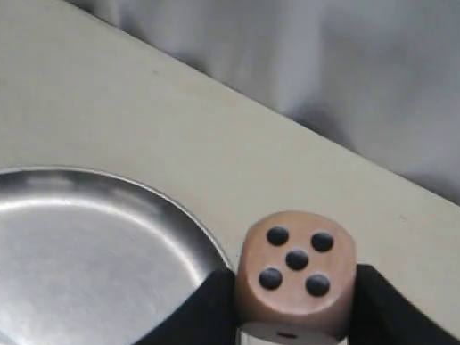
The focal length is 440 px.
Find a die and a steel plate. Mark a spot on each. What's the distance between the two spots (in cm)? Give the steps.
Die: pixel (296, 285), depth: about 10.4 cm
Steel plate: pixel (75, 268), depth: about 30.1 cm
Difference across the image: about 14.5 cm
Depth difference = 30.1 - 10.4 = 19.7 cm
Total distance = sqrt(difference across the image^2 + depth difference^2) = sqrt(14.5^2 + 19.7^2) = 24.5 cm
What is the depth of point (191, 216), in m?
0.334
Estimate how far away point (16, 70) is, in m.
0.386
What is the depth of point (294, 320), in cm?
10.0
